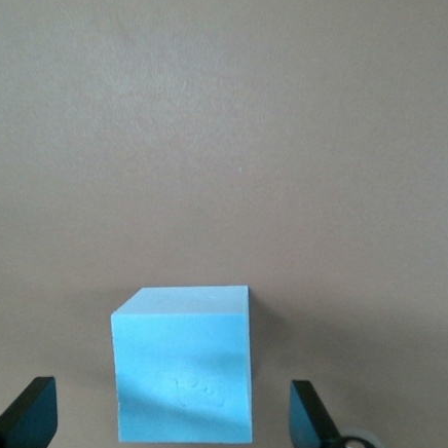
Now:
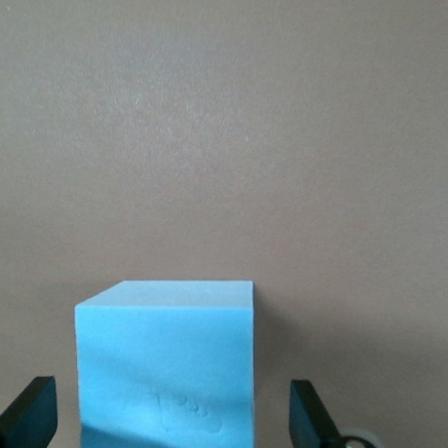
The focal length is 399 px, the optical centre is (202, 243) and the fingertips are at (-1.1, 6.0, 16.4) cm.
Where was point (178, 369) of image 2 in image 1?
[191, 360]
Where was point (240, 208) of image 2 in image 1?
[240, 213]
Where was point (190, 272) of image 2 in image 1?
[196, 275]
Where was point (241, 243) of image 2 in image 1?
[240, 248]
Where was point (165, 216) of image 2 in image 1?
[173, 224]
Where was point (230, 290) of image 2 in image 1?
[229, 295]
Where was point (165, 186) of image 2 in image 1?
[172, 194]
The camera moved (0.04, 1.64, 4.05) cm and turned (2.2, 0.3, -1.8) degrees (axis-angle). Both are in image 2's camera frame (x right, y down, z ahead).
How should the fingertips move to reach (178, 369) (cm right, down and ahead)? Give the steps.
Same point in image 1: (191, 360)
Lens distortion: small
With the camera's turn undone = (191, 360) rotated by (-2.2, -0.3, 1.8) degrees = (185, 376)
Shift in x = 185 − 178 = 7 px, too small to triangulate
Estimated depth ≈ 12.3 cm
Right of the camera = (x − centre x) × depth / focal length = (178 − 202) × 12.3 / 399 = -0.7 cm
Down from the camera = (y − centre y) × depth / focal length = (369 − 243) × 12.3 / 399 = 3.9 cm
Offset = (right, down, depth) − fingertips = (-0.7, 3.9, 12.3) − (-1.1, 6.0, 16.4) = (0.4, -2.1, -4.1) cm
Between the fingers? no
